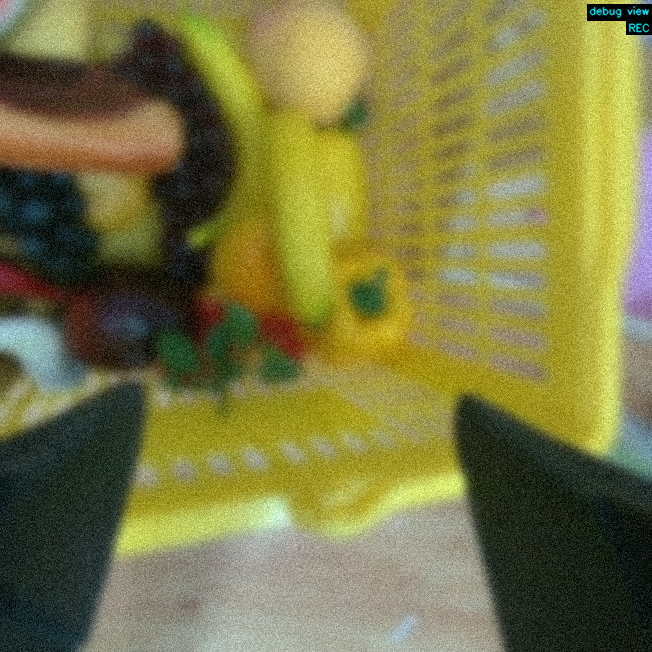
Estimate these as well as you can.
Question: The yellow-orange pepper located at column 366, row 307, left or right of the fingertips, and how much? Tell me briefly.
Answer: That's 4.0 cm right.

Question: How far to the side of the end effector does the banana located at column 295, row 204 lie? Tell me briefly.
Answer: Approximately 0.6 cm left.

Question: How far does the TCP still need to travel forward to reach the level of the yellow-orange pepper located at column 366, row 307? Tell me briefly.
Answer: 15.6 cm ahead.

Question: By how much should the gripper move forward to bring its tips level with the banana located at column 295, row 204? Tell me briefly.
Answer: Looks like 18.6 cm.

